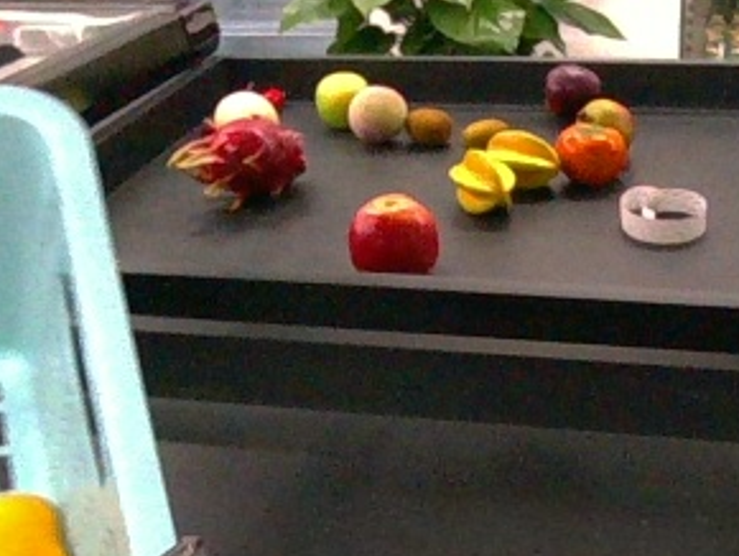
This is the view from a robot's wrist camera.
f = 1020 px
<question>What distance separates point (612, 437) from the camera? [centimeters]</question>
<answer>80.5 cm</answer>
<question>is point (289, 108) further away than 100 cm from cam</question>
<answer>yes</answer>
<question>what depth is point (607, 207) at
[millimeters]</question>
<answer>1207 mm</answer>
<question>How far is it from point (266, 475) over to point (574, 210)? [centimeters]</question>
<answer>56.3 cm</answer>
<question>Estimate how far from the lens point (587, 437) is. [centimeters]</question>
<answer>80.9 cm</answer>
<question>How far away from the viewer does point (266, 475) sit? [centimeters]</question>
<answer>81.6 cm</answer>
